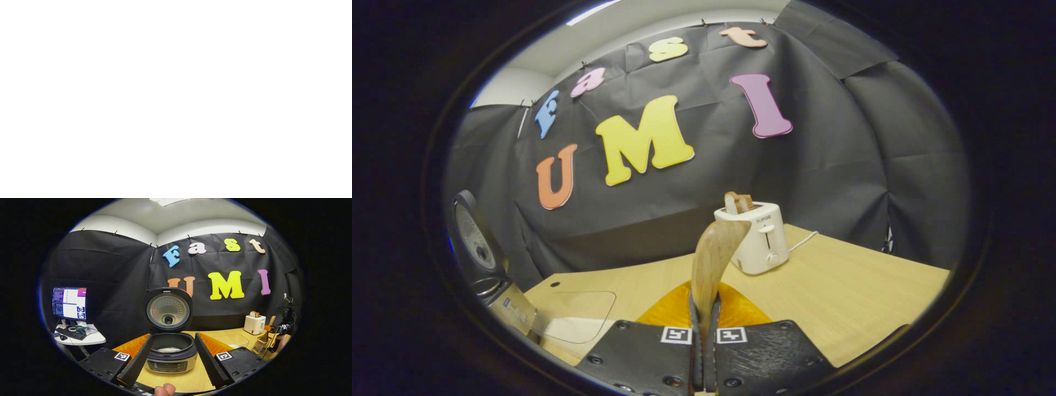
Depth to the spot at (x=164, y=264), please. A rough figure will do.
Answer: The camera is 1047 millimetres from the spot at (x=164, y=264).
Depth order question: does the rice cooker @ (x=170, y=360) come after the spot at (x=154, y=254) going away from the camera? (yes/no)
Answer: No
Has the spot at (x=120, y=330) got more than 2000 millimetres of space between it and the camera? (yes/no)
Answer: No
Find out if the spot at (x=142, y=258) is farther than 2000 millimetres from the camera
(yes/no)
Answer: No
